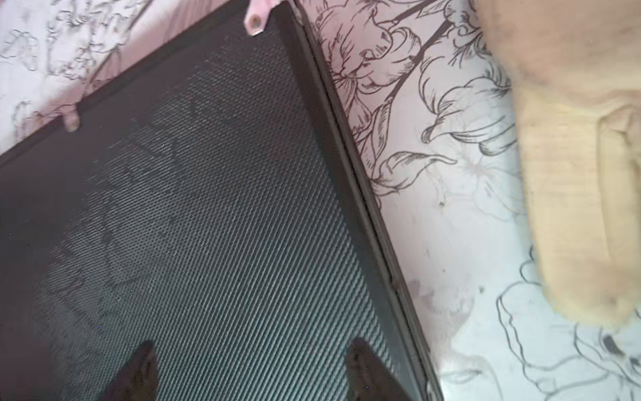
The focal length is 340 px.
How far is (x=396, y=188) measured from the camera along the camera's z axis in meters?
0.20

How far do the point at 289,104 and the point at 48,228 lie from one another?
0.18m

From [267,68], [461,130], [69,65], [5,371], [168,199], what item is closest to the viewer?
[267,68]

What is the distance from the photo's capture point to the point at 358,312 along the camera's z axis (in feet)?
0.49

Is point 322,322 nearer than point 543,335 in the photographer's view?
Yes

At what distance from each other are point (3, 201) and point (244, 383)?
212mm

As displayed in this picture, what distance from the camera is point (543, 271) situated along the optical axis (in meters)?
0.18

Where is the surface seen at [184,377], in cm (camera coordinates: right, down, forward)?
(-7.3, 8.7, 17.8)

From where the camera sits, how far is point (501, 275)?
7.71 inches

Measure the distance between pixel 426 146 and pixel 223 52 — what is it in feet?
0.38

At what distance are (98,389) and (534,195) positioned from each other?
25.4 cm

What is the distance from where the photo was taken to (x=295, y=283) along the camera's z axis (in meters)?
0.16

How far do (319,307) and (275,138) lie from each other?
7.2 cm

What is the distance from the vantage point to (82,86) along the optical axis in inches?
10.17

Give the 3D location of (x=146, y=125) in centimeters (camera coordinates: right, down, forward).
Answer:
(-9.6, -3.8, 17.1)

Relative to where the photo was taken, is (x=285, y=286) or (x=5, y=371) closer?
(x=285, y=286)

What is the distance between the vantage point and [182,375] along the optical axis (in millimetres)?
178

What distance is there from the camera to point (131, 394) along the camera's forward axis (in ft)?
0.24

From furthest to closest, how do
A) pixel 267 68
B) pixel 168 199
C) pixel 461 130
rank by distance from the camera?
pixel 461 130, pixel 168 199, pixel 267 68

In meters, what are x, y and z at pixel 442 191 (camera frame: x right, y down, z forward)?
(0.062, -0.006, 0.198)

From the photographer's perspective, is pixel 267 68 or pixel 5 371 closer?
pixel 267 68

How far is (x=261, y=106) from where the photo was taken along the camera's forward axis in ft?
0.50

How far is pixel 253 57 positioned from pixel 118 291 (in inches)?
5.74
